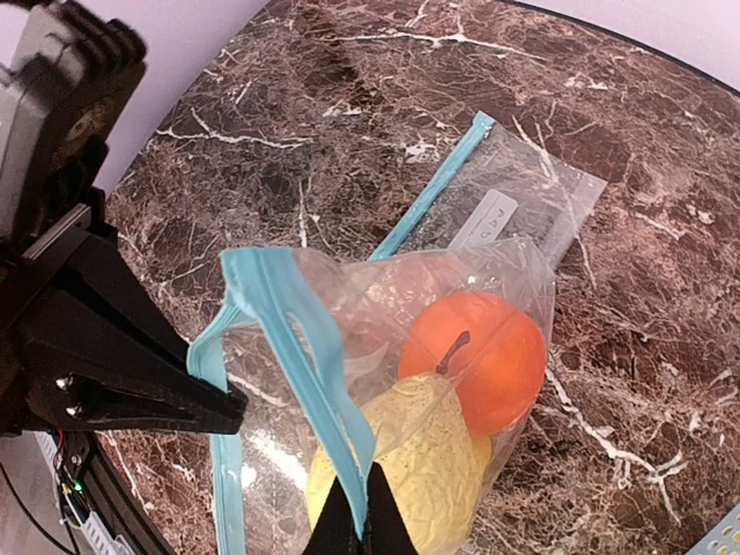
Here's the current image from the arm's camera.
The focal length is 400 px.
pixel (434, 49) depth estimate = 38 cm.
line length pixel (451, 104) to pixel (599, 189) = 16 cm.
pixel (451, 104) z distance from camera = 35 cm.
